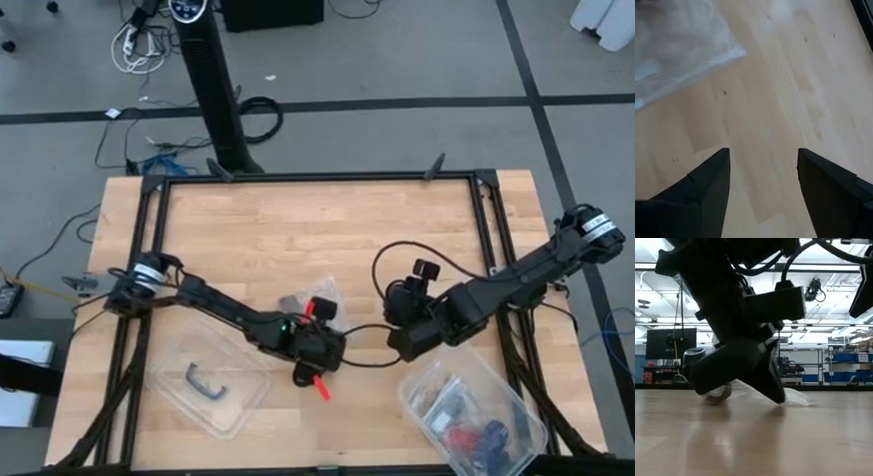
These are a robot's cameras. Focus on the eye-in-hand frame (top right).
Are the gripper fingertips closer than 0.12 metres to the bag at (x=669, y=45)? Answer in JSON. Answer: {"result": false}
